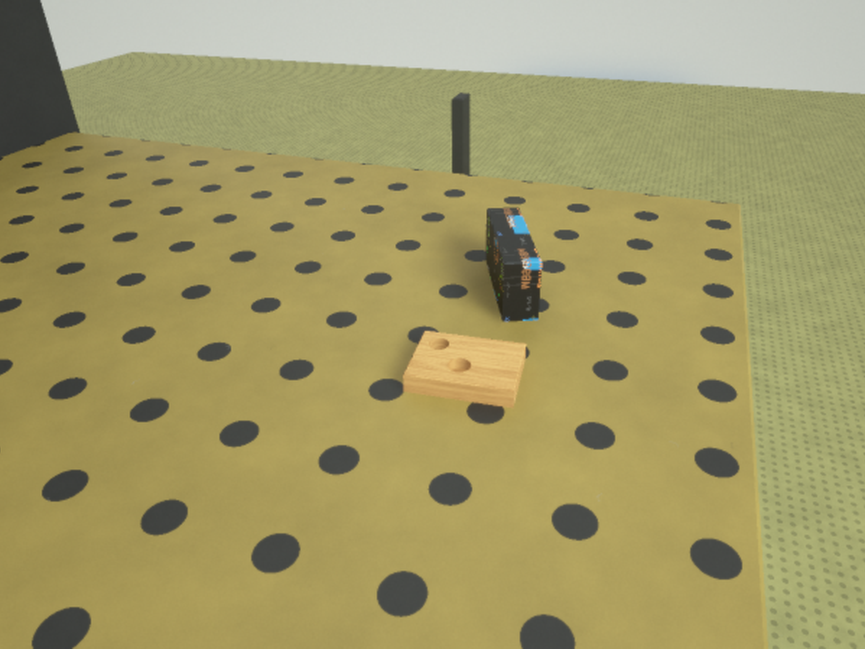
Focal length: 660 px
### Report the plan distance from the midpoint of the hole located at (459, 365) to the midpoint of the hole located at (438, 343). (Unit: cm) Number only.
2.4

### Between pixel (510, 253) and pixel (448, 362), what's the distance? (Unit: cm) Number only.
8.8

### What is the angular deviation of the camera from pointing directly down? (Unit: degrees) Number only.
57

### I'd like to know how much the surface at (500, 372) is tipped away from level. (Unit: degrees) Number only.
0

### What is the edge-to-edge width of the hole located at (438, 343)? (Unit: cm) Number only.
1.2

